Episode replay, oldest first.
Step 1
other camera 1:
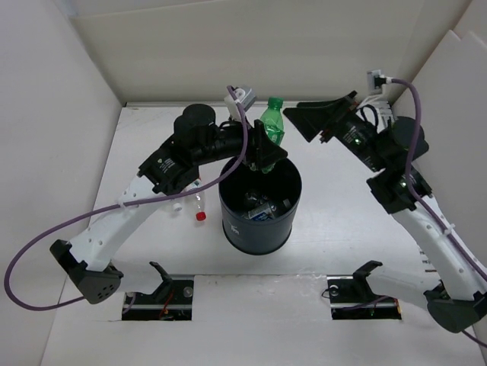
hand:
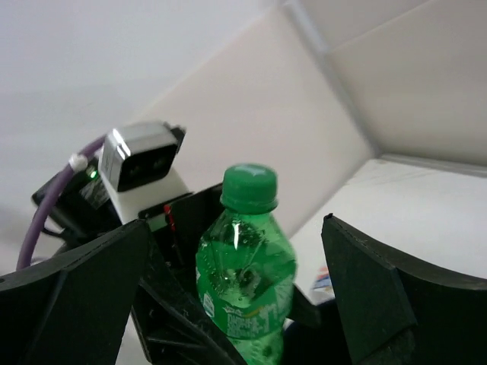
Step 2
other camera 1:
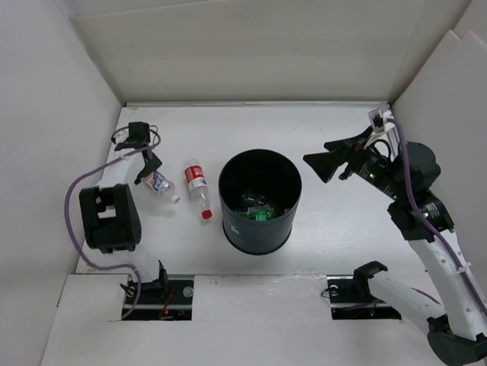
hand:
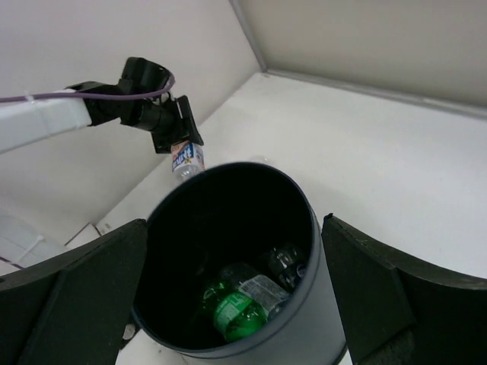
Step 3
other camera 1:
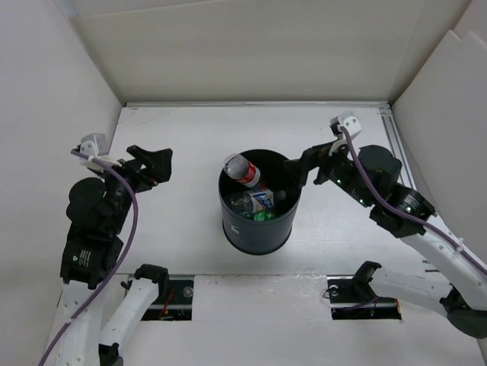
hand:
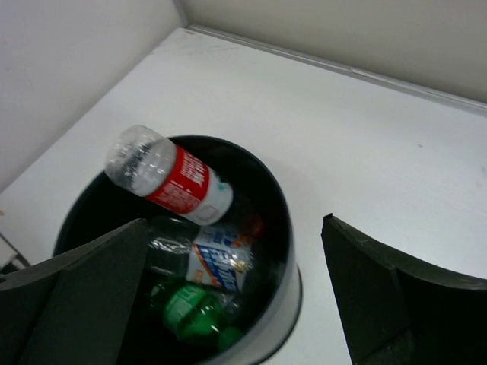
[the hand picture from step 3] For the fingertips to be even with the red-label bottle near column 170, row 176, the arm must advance 10.3 cm.
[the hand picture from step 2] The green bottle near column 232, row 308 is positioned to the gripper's left.
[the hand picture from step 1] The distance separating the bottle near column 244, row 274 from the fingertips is 3.6 cm.
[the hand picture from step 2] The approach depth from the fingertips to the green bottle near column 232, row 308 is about 4.5 cm.
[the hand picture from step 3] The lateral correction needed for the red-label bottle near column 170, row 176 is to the left.
